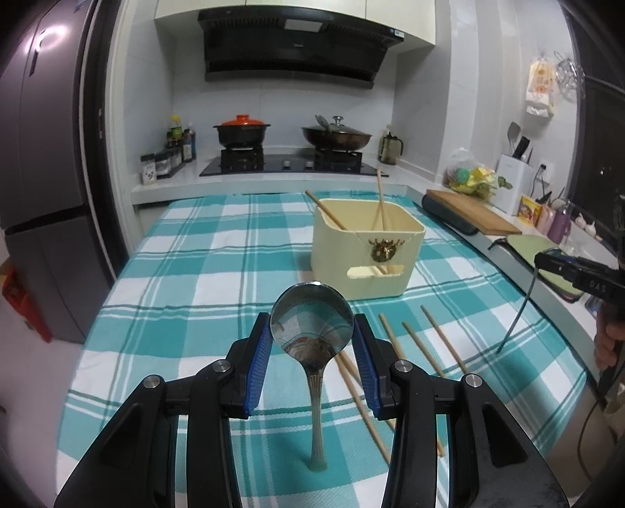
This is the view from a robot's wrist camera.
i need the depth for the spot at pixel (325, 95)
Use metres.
1.103 metres
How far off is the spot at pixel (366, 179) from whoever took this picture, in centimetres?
85.2 centimetres
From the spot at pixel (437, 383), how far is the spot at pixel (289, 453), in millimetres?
192 millimetres
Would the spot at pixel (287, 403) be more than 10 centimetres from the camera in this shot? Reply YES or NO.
YES
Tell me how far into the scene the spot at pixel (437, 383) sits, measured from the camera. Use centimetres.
6.8 centimetres
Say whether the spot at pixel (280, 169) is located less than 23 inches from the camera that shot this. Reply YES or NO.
NO
